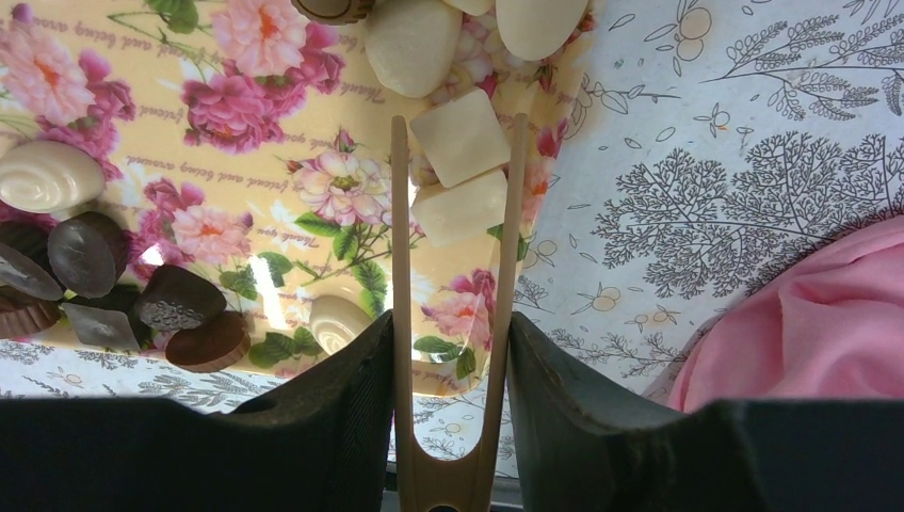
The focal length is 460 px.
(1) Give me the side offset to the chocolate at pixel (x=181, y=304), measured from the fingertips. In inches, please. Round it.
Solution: 5 inches left
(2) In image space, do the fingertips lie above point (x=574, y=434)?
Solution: yes
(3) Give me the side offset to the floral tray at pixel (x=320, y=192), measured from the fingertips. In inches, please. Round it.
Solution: 2 inches left
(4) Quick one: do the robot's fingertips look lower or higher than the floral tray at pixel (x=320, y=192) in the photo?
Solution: lower
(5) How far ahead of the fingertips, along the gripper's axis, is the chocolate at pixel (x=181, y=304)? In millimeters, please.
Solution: 33 millimeters
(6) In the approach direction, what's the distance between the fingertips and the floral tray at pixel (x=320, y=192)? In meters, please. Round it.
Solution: 0.06 meters
